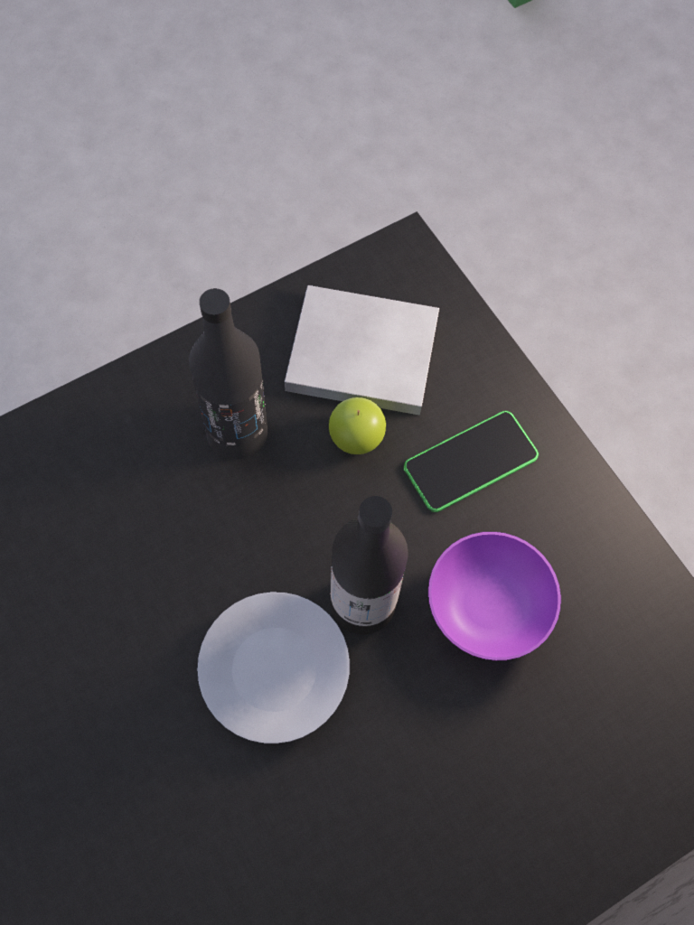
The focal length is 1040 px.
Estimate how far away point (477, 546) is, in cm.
121.4
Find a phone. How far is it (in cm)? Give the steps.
Pixel: (470, 461)
Edge pixels: (416, 489), (524, 432)
Apparent span = √((524 - 416)² + (489 - 432)²) = 122 px
Actual span ≈ 15.6 cm
Depth = focal length · actual span / apparent span = 1040 · 15.6 / 122 = 133.0 cm
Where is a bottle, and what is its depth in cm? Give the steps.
Pixel: (228, 381)
Edge pixels: (193, 381), (261, 365)
Apparent span = √((261 - 193)² + (381 - 365)²) = 70 px
Actual span ≈ 7.4 cm
Depth = focal length · actual span / apparent span = 1040 · 7.4 / 70 = 109.9 cm
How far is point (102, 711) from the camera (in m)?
1.154
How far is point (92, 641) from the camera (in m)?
1.184
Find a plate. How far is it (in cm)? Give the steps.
Pixel: (273, 668)
Edge pixels: (198, 668), (349, 668)
Apparent span = 349 - 198 = 151 px
Actual span ≈ 16.7 cm
Depth = focal length · actual span / apparent span = 1040 · 16.7 / 151 = 115.0 cm
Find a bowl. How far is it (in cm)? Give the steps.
Pixel: (494, 595)
Edge pixels: (435, 566), (554, 625)
Apparent span = √((554 - 435)² + (625 - 566)²) = 133 px
Actual span ≈ 14.9 cm
Depth = focal length · actual span / apparent span = 1040 · 14.9 / 133 = 116.5 cm
